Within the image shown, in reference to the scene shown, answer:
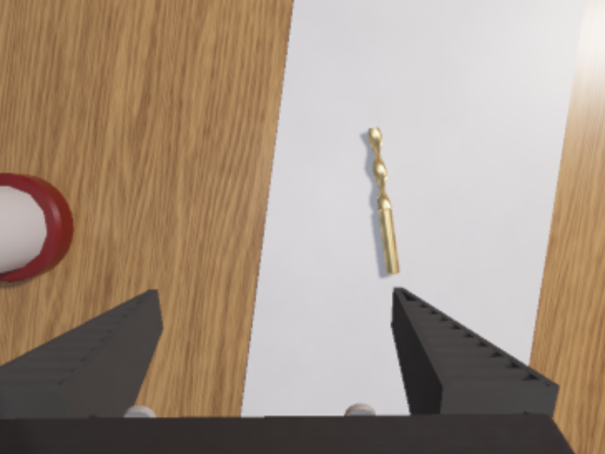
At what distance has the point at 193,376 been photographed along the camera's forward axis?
40.7 cm

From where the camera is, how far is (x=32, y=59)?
1.293 ft

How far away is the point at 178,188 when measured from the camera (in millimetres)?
396

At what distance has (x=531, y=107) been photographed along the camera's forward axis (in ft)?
1.24

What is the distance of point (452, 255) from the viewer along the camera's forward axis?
38.9cm

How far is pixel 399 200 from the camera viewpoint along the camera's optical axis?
1.271 feet

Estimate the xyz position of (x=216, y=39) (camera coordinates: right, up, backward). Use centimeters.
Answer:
(-7.2, 15.7, -38.6)

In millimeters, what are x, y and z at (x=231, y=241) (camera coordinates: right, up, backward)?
(-60, -13, -397)

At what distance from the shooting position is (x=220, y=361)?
1.328 feet

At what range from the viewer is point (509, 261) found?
0.39 metres

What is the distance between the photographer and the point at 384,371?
15.66 inches
